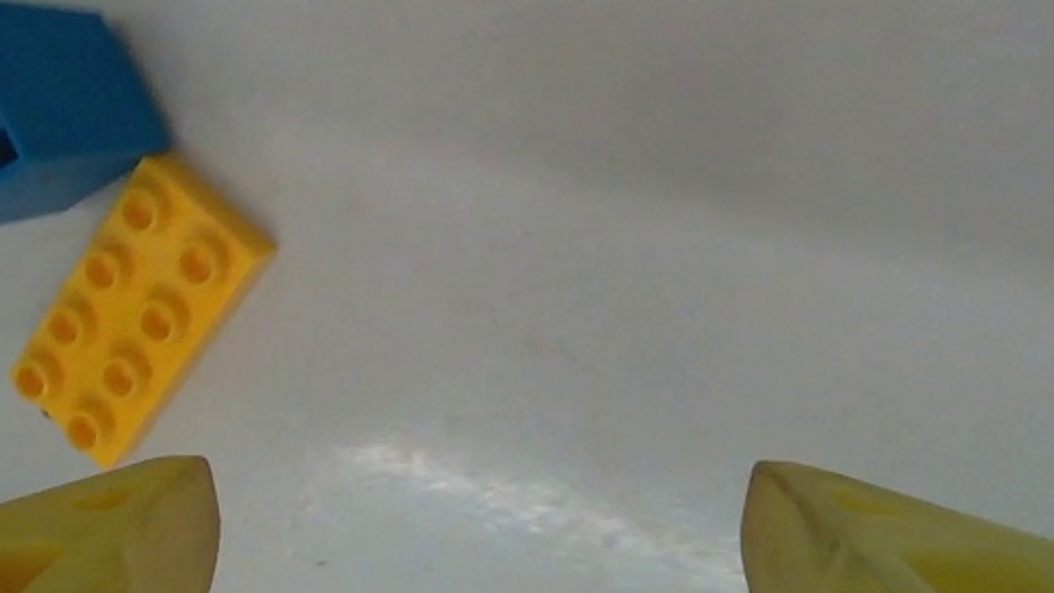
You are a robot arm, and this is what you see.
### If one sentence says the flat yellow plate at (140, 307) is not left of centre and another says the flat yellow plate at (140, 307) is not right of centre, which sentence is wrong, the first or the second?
The first

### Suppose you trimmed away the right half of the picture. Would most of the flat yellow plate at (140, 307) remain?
Yes

